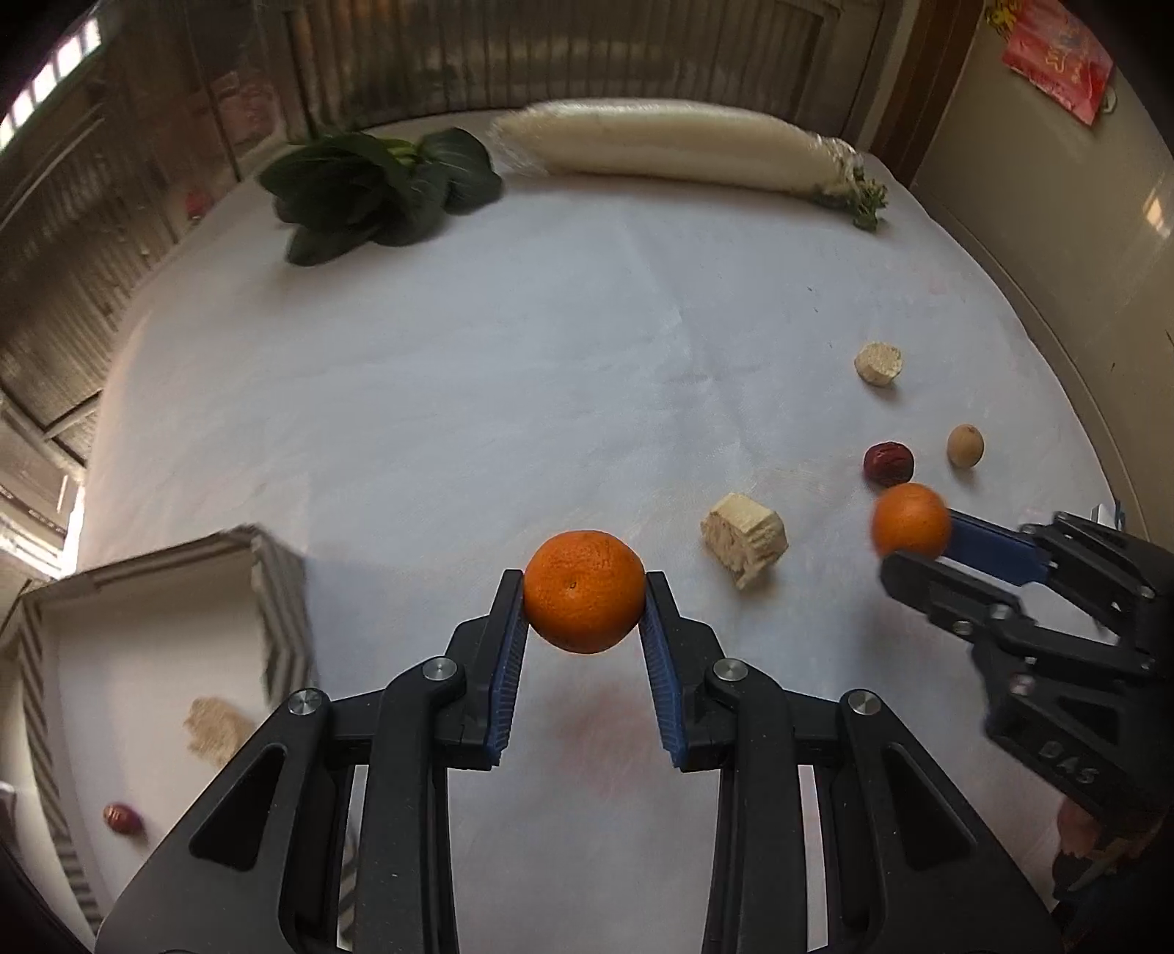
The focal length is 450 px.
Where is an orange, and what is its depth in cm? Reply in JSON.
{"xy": [585, 581], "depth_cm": 10.5}
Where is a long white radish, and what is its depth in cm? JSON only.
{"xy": [613, 137], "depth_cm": 25.7}
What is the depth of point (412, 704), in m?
0.068
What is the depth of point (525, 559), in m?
0.166
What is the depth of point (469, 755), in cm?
6.6
